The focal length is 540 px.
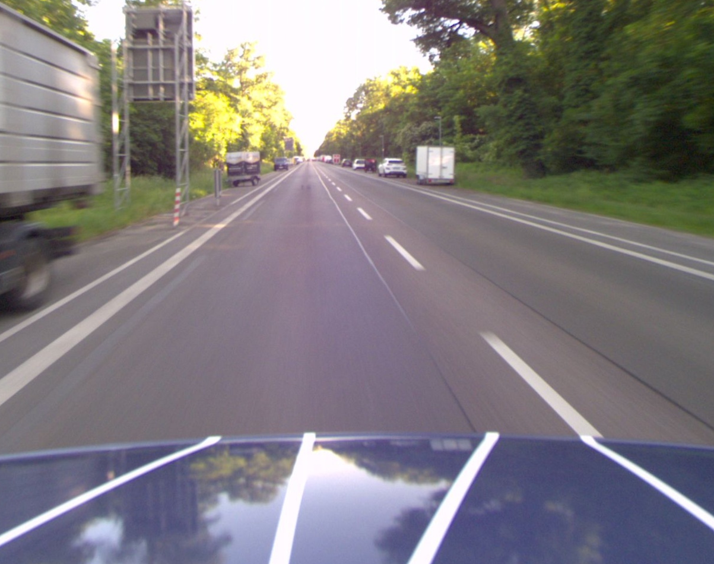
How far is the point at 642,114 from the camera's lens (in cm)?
2014

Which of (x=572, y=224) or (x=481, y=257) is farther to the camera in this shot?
(x=572, y=224)

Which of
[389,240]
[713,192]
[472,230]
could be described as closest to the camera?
[389,240]

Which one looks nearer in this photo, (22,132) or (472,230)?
(22,132)

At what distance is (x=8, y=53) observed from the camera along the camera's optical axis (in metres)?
4.92

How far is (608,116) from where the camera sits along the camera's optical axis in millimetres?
22609

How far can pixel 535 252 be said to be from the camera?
9675mm

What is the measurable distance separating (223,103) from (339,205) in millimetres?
34437

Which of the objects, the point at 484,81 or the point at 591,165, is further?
the point at 484,81

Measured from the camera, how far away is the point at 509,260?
355 inches

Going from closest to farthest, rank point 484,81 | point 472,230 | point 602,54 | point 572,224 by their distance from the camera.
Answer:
point 472,230 → point 572,224 → point 602,54 → point 484,81

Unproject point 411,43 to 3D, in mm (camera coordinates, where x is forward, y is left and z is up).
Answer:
(31293, -3335, 14549)

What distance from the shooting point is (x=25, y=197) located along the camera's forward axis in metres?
5.52

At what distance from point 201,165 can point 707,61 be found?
141 ft

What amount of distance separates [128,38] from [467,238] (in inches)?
461

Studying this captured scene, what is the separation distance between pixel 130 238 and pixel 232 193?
48.7 ft

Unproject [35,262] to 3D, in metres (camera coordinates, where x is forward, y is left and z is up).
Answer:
(5.79, 3.58, 0.22)

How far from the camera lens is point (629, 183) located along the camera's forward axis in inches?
890

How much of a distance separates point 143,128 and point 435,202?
19327 mm

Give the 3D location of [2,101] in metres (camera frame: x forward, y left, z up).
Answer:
(4.89, 3.58, 1.78)

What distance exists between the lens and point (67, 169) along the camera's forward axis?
6.49 m

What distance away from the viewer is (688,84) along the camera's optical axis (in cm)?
1897

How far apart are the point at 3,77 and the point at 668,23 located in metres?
22.0
